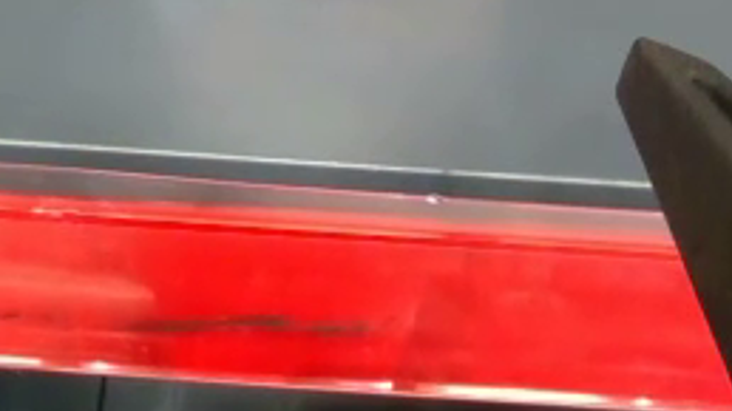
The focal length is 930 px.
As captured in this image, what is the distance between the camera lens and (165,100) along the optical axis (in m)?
0.189

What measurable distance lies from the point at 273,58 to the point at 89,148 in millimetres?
45

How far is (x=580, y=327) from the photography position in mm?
195

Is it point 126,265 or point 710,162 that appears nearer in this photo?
point 710,162

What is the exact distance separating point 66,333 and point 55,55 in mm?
59

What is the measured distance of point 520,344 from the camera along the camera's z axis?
0.644 ft

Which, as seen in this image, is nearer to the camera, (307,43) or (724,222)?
(724,222)

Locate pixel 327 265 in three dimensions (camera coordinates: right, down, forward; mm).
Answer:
(-8, 11, 182)

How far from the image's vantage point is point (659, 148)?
4.80 inches

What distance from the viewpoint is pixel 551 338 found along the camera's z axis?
0.196m

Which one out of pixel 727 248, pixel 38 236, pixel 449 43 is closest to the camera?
pixel 727 248

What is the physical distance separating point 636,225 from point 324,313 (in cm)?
6.1

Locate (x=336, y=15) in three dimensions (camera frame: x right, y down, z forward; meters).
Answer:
(-0.007, -0.043, 0.207)

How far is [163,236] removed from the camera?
176mm

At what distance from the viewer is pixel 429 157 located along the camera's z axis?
0.191 metres

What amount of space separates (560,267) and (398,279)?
30mm

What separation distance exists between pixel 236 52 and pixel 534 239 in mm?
72

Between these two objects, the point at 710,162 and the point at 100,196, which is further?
the point at 100,196

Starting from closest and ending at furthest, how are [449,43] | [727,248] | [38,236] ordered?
[727,248], [38,236], [449,43]

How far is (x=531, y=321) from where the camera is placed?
0.635 ft

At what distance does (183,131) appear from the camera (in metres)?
0.186

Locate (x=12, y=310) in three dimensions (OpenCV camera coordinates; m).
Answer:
(-0.072, 0.022, 0.186)
